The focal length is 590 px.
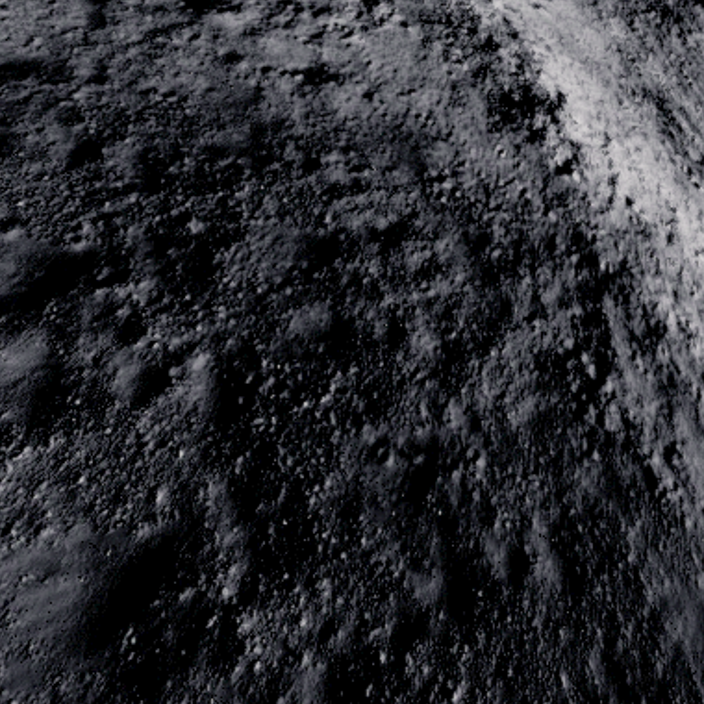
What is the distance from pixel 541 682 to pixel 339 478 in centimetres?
376

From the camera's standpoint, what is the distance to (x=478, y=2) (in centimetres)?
2415

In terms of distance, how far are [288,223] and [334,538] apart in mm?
5464

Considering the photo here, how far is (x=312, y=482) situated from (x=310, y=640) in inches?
72.4

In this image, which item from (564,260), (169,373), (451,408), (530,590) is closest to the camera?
(169,373)

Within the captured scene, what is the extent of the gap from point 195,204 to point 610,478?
891 centimetres

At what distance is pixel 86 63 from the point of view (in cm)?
1056

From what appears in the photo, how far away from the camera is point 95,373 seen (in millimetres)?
8074

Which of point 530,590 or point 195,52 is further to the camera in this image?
point 195,52

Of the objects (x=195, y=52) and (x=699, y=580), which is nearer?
(x=699, y=580)

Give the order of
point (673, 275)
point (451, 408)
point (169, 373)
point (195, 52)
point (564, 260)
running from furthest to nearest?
point (673, 275)
point (564, 260)
point (195, 52)
point (451, 408)
point (169, 373)

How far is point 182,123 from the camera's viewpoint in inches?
429

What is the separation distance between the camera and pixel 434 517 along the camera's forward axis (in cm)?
900

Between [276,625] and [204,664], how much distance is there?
841 millimetres

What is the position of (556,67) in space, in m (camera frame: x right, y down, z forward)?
(9.81, -13.63, 25.90)

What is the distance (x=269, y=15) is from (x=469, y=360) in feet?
32.6

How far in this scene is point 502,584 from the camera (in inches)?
350

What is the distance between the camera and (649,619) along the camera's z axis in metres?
9.64

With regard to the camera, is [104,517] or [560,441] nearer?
[104,517]

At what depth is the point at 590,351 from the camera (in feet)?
42.6

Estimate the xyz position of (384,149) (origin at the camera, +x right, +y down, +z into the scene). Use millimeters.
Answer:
(776, -4782, 13362)

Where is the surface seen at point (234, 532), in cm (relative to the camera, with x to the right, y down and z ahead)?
(-137, 212, 780)

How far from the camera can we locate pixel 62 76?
33.4 feet
